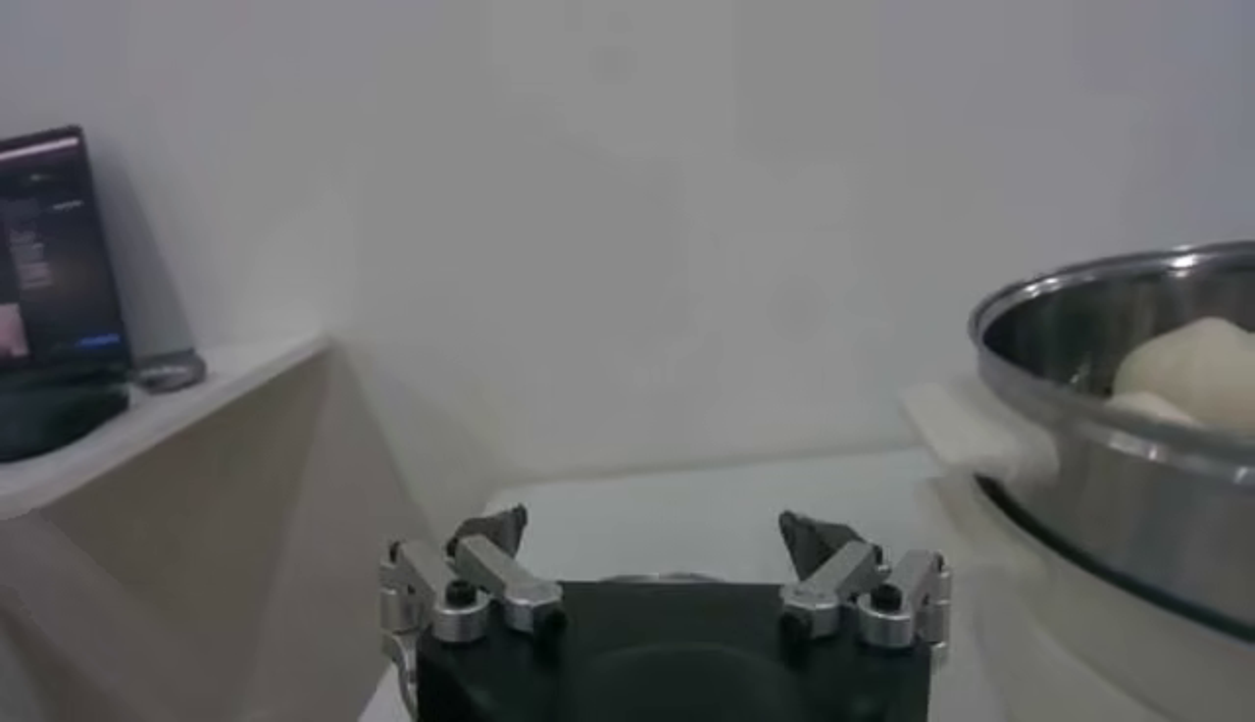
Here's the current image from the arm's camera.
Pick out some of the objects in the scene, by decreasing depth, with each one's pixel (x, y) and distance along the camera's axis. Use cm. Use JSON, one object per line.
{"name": "black laptop", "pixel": [65, 360], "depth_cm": 72.3}
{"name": "metal steamer pot", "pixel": [1159, 511], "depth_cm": 22.1}

